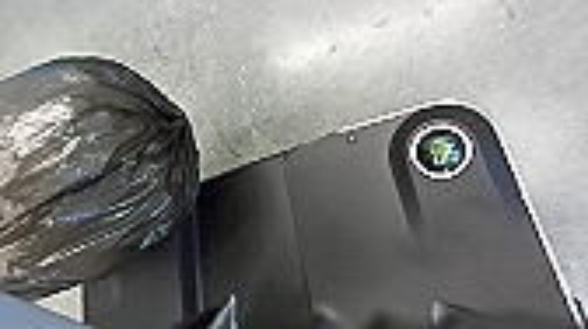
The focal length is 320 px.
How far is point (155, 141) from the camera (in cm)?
34.7
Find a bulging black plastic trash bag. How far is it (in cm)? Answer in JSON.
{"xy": [99, 155], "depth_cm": 31.0}
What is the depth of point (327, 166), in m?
0.365
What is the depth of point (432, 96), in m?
0.573
